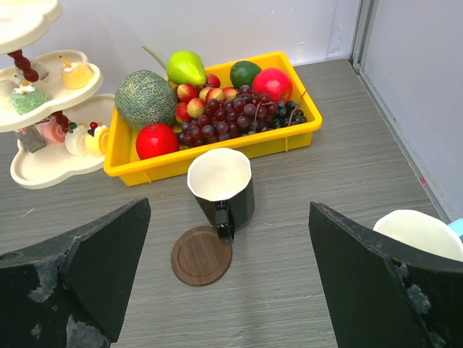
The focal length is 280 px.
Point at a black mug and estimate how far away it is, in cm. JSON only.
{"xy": [219, 179], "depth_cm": 38.4}
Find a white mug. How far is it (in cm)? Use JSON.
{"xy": [412, 228], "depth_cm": 28.9}
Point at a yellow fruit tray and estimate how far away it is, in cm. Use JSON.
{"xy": [139, 168], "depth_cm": 46.1}
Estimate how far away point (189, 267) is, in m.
0.40
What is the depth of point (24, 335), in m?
0.07
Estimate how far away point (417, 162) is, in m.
0.49
